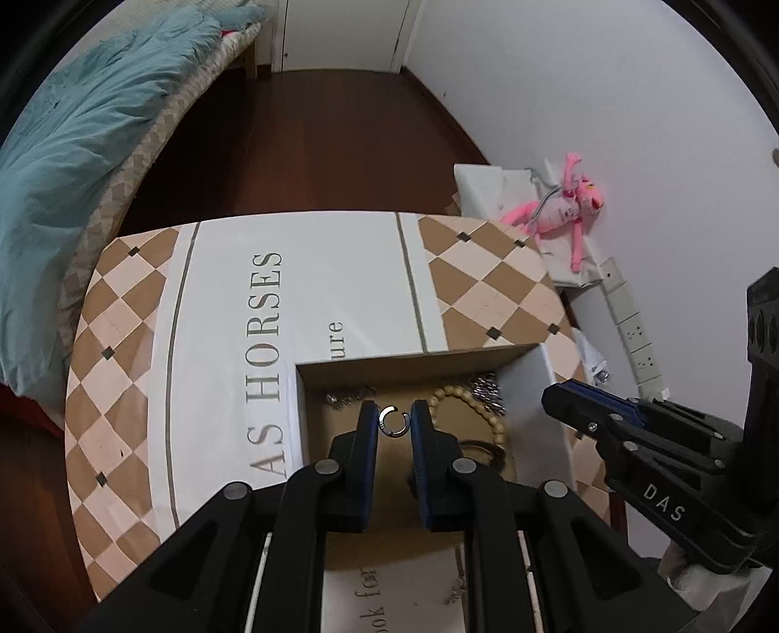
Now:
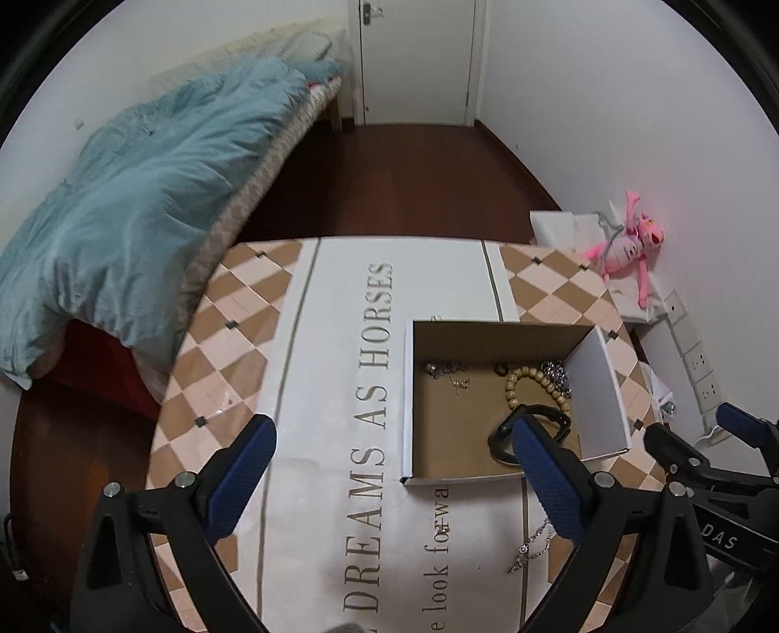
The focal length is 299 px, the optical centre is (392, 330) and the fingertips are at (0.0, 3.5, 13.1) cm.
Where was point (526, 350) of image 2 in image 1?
[448, 369]
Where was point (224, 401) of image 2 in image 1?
[117, 454]
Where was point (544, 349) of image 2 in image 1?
[471, 366]
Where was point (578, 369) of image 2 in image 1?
[514, 387]
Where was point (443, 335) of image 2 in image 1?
[339, 370]
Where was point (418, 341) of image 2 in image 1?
[307, 379]
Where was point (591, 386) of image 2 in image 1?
[530, 411]
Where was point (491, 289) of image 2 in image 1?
[405, 278]
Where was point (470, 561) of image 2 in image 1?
[404, 599]
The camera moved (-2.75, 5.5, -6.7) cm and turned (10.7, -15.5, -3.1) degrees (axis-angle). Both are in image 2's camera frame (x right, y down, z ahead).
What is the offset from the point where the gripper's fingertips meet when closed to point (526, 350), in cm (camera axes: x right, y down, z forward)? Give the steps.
Same point in image 1: (448, 369)
Lens distortion: small
Corrected for the turn = (448, 369) rotated by (-10.7, 15.5, 3.1) degrees = (540, 441)
Shift in y = 441 - 350 = 91 px
Pixels from centre = 441 - 330 = 111 px
Depth = (focal length * move down - pixels from centre * move ahead) / shift = (299 * 5.5 - 111 * (-6.7)) / 91 = (1644.5 - (-743.7)) / 91 = 2388.2 / 91 = 26.2 cm
Right of the camera ~ 12.6 cm
Down from the camera ~ 1.9 cm
Offset = (right, down, depth) - fingertips = (12.6, 1.9, 26.2) - (0.0, 3.5, 13.1) = (12.6, -1.6, 13.1) cm
Between the fingers? no
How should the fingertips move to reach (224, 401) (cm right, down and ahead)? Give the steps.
Same point in image 1: (117, 454)
Lens distortion: too large to triangulate
Depth ~ 25.9 cm
Right of the camera ~ -16.8 cm
Down from the camera ~ 7.1 cm
Offset = (right, down, depth) - fingertips = (-16.8, 7.1, 25.9) - (0.0, 3.5, 13.1) = (-16.8, 3.6, 12.8) cm
Between the fingers? no
